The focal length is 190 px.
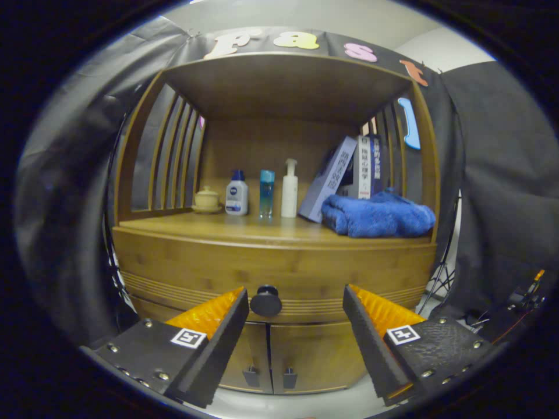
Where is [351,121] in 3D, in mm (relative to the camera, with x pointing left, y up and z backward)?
(-234, 342, -544)

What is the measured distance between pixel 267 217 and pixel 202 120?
1.501ft

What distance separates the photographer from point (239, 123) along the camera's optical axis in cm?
58.7

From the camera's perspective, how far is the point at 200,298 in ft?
0.765

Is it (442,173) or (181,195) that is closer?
(181,195)

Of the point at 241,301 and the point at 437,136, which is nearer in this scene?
the point at 241,301

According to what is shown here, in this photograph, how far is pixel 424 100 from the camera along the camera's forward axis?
0.769 feet

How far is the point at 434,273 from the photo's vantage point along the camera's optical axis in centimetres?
79.5

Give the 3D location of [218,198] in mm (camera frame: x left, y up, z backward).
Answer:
(174, 36, -521)

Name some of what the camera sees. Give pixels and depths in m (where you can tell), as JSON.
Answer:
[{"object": "countertop", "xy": [246, 228]}, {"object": "white pump bottle", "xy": [289, 189], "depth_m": 0.538}, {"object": "slim blue bottle", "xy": [266, 193], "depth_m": 0.529}, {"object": "drawer", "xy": [275, 294], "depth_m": 0.225}, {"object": "small lidded jar", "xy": [207, 199], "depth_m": 0.496}, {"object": "folded blue towel", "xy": [378, 215], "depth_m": 0.246}]

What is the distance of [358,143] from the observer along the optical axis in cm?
42.2

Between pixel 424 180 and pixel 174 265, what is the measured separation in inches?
17.16

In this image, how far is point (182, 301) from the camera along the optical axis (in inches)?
9.07

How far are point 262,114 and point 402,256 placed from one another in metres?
0.596

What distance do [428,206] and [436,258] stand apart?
80.3 centimetres

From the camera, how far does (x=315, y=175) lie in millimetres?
593

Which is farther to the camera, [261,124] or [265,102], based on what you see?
[261,124]

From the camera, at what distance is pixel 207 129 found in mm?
581
